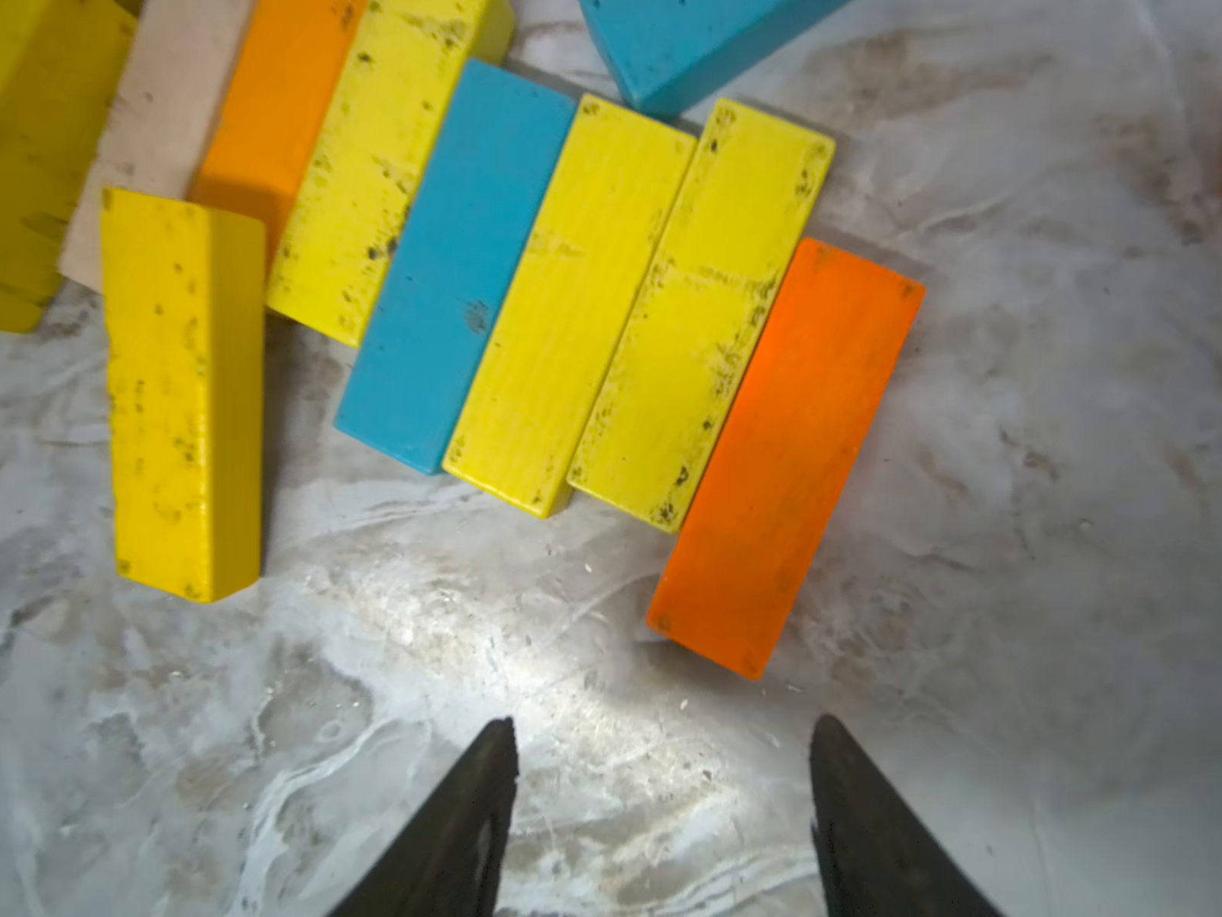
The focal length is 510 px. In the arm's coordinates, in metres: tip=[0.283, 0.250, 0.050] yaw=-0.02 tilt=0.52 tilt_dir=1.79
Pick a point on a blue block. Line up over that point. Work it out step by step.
Blue block: pixel (509, 119)
Where the gripper would land: (687, 673)
Offset right in the image ~ -0.042 m
Offset up in the image ~ 0.125 m
Image right, in the arm's axes = (cos(yaw), sin(yaw)) = (cos(-0.02), sin(-0.02)) = (1.000, -0.020)
Image up, in the arm's axes = (-sin(yaw), cos(yaw)) = (0.020, 1.000)
Move = offset right * image right + offset up * image up = -0.042 * (1.000, -0.020) + 0.125 * (0.020, 1.000) = (-0.040, 0.126) m
Goal = tip + move = (0.283, 0.250) + (-0.040, 0.126) = (0.243, 0.376) m
Length of the move = sqrt((-0.040)**2 + 0.126**2) = 0.132 m
Already lined up (within 0.02 m)? 0.132 >= 0.02, so no
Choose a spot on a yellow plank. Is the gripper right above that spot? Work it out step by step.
Yellow plank: pixel (759, 170)
Where the gripper would land: (687, 673)
Offset right in the image ~ 0.017 m
Offset up in the image ~ 0.112 m
Image right, in the arm's axes = (cos(yaw), sin(yaw)) = (cos(-0.02), sin(-0.02)) = (1.000, -0.020)
Image up, in the arm's axes = (-sin(yaw), cos(yaw)) = (0.020, 1.000)
Move = offset right * image right + offset up * image up = 0.017 * (1.000, -0.020) + 0.112 * (0.020, 1.000) = (0.019, 0.112) m
Goal = tip + move = (0.283, 0.250) + (0.019, 0.112) = (0.302, 0.362) m
Length of the move = sqrt(0.019**2 + 0.112**2) = 0.114 m
Lined up (within 0.02 m)? 0.114 >= 0.02, so no
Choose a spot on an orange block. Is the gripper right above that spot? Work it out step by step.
Orange block: pixel (845, 310)
Where the gripper would land: (687, 673)
Offset right in the image ~ 0.036 m
Offset up in the image ~ 0.082 m
Image right, in the arm's axes = (cos(yaw), sin(yaw)) = (cos(-0.02), sin(-0.02)) = (1.000, -0.020)
Image up, in the arm's axes = (-sin(yaw), cos(yaw)) = (0.020, 1.000)
Move = offset right * image right + offset up * image up = 0.036 * (1.000, -0.020) + 0.082 * (0.020, 1.000) = (0.038, 0.081) m
Goal = tip + move = (0.283, 0.250) + (0.038, 0.081) = (0.321, 0.331) m
Length of the move = sqrt(0.038**2 + 0.081**2) = 0.089 m
Lined up (within 0.02 m)? 0.089 >= 0.02, so no
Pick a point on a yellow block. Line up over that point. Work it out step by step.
Yellow block: pixel (626, 157)
Where the gripper would land: (687, 673)
Offset right in the image ~ -0.013 m
Offset up in the image ~ 0.117 m
Image right, in the arm's axes = (cos(yaw), sin(yaw)) = (cos(-0.02), sin(-0.02)) = (1.000, -0.020)
Image up, in the arm's axes = (-sin(yaw), cos(yaw)) = (0.020, 1.000)
Move = offset right * image right + offset up * image up = -0.013 * (1.000, -0.020) + 0.117 * (0.020, 1.000) = (-0.011, 0.117) m
Goal = tip + move = (0.283, 0.250) + (-0.011, 0.117) = (0.272, 0.367) m
Length of the move = sqrt((-0.011)**2 + 0.117**2) = 0.118 m
Already lined up (within 0.02 m)? 0.118 >= 0.02, so no
